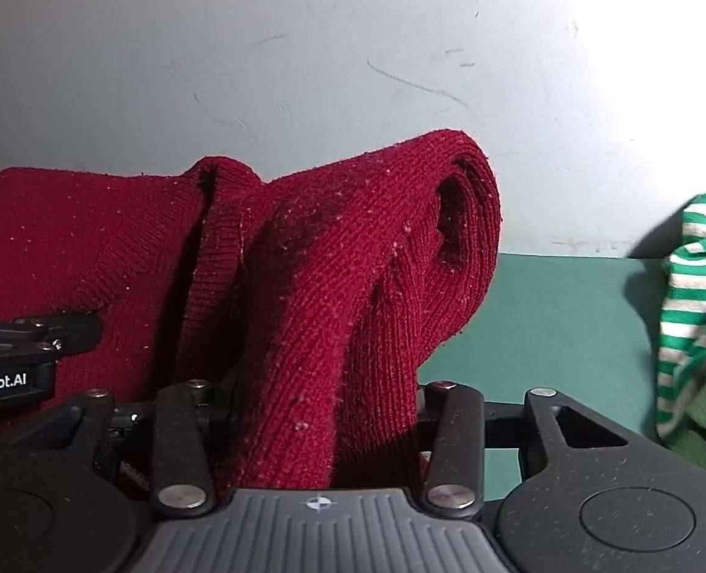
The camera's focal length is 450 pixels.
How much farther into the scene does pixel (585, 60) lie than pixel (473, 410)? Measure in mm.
129 mm.
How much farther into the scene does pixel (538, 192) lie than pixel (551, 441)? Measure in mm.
222 mm.
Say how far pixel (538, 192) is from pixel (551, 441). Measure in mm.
257 mm.
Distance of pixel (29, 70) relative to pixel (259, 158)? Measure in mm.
207 mm.
